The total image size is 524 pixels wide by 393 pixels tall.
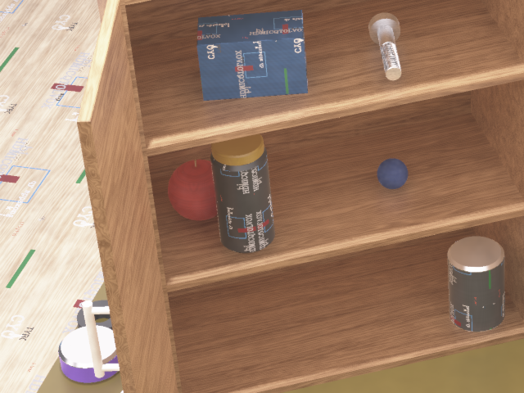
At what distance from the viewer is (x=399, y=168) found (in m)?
2.400

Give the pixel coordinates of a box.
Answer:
[252,55]

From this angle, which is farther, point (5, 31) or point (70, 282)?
point (5, 31)

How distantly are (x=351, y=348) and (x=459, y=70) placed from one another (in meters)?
0.436

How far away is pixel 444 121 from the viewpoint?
2.538 m

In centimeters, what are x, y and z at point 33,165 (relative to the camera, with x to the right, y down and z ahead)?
(-53.8, -7.2, 444.8)

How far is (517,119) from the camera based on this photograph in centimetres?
233.6

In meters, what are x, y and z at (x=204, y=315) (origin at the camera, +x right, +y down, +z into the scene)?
(-0.079, 0.162, 2.571)

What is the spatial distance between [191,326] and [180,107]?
416 millimetres

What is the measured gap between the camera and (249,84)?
2.242m

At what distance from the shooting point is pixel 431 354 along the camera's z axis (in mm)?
2471

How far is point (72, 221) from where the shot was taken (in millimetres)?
4257

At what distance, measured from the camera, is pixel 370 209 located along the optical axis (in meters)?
2.394

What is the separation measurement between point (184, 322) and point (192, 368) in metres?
0.094

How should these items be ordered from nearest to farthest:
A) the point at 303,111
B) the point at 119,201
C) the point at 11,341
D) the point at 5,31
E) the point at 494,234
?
the point at 119,201, the point at 303,111, the point at 494,234, the point at 11,341, the point at 5,31

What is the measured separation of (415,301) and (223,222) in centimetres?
36.5

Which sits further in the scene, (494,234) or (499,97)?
(494,234)

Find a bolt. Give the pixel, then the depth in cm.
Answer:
[386, 38], 228.0 cm

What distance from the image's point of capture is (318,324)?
2.535m
